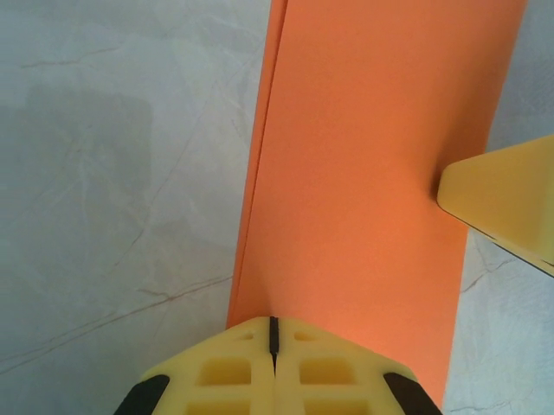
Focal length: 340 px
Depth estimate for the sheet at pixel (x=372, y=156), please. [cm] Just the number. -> 10.4
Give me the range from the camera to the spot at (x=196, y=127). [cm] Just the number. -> 7.7
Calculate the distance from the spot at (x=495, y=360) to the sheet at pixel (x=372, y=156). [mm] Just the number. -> 134
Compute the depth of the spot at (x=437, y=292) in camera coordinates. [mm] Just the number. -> 131
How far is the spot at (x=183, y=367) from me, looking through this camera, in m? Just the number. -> 0.065
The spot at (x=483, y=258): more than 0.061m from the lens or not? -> Yep
